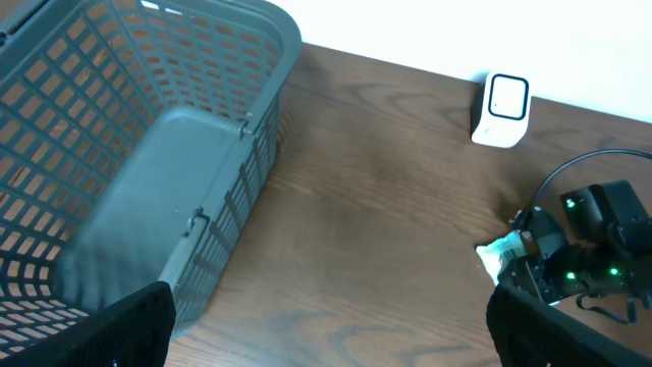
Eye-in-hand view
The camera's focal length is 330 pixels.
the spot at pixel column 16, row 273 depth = 0.440 m
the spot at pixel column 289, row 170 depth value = 0.609 m
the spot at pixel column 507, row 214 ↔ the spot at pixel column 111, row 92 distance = 0.683 m
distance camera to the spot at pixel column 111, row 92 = 0.478 m
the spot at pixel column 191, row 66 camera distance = 0.498 m
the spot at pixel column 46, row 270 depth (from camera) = 0.480 m
